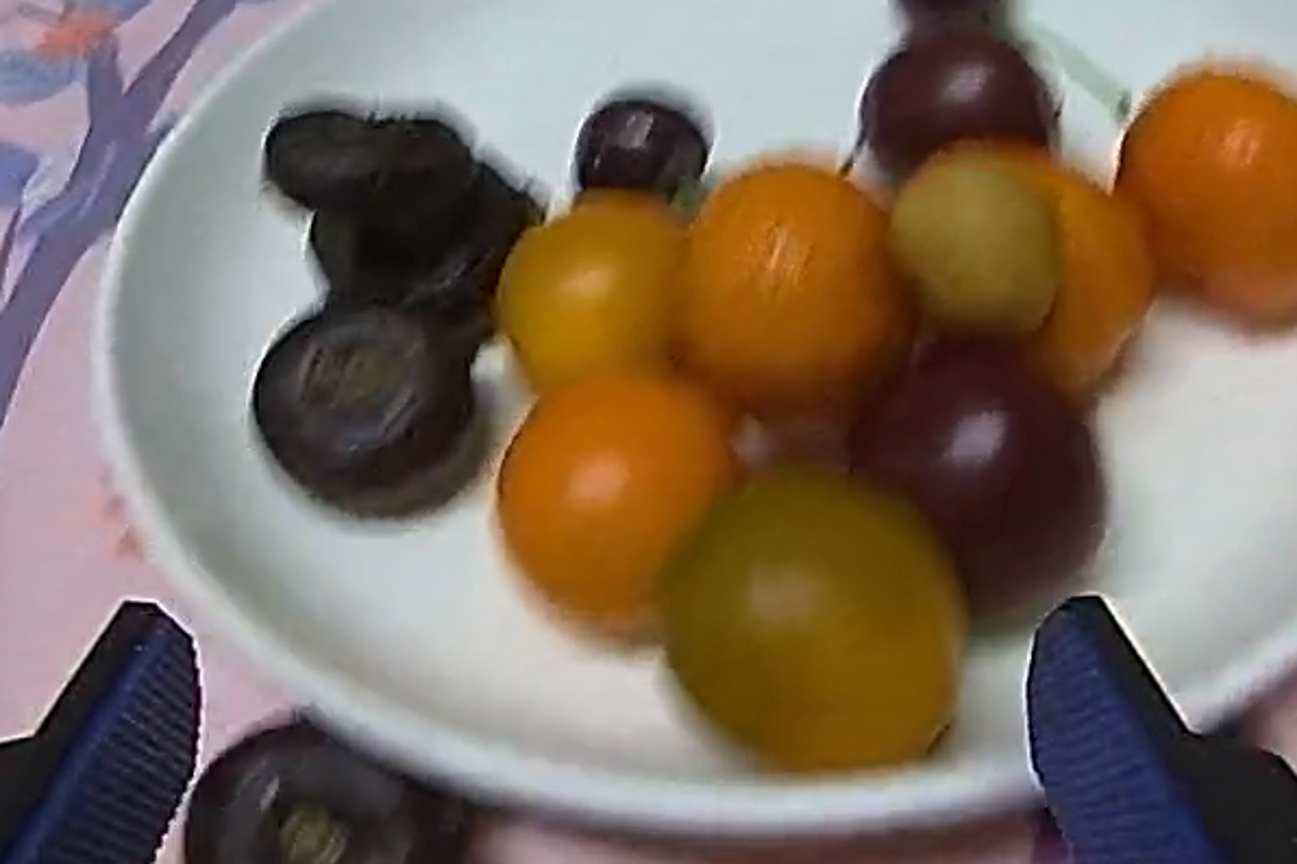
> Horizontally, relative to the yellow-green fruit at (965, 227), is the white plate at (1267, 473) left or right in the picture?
right
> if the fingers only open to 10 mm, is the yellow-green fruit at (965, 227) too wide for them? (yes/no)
Yes.
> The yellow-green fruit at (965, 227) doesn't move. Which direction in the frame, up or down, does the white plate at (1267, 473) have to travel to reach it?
up
